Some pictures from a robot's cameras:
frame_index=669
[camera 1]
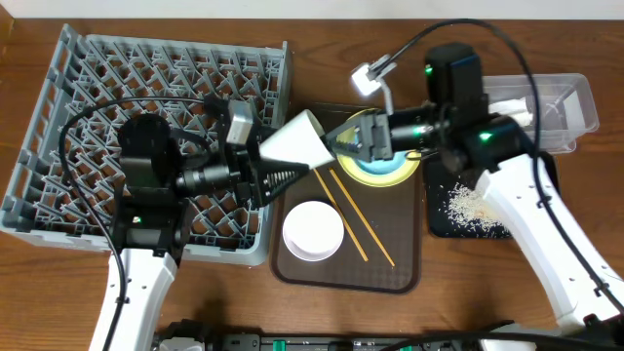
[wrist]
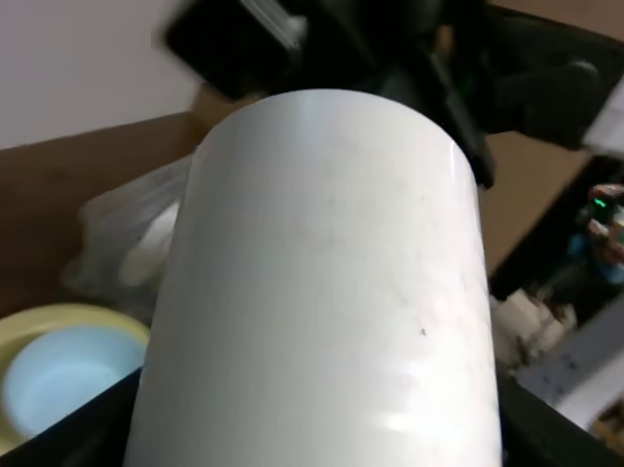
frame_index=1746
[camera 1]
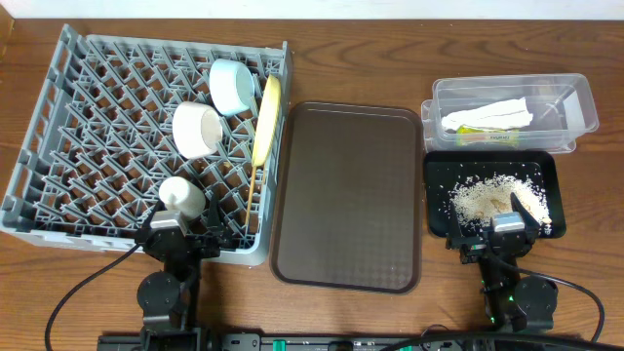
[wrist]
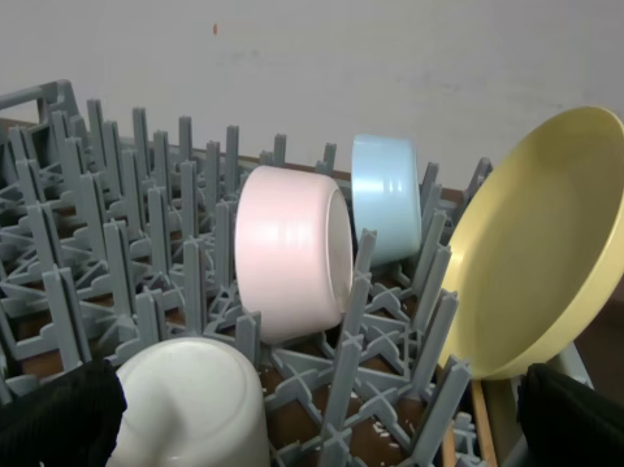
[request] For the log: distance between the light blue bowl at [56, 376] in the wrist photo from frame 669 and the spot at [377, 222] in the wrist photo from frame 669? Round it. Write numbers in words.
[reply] forty-three centimetres
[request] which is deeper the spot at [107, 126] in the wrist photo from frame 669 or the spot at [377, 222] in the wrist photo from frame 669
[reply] the spot at [107, 126] in the wrist photo from frame 669
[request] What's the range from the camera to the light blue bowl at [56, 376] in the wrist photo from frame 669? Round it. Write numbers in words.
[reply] forty centimetres
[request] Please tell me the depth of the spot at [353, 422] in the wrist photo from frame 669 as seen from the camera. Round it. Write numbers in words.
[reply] six centimetres
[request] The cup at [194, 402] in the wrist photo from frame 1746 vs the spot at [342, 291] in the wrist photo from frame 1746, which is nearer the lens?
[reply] the cup at [194, 402] in the wrist photo from frame 1746
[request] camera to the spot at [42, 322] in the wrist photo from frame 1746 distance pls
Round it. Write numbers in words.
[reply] thirty-one centimetres
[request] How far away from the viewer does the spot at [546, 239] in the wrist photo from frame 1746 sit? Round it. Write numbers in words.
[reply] twenty-seven centimetres
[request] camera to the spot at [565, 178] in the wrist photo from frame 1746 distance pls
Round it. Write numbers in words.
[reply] twenty-seven centimetres
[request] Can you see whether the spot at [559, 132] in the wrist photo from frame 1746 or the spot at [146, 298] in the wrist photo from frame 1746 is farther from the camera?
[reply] the spot at [559, 132] in the wrist photo from frame 1746
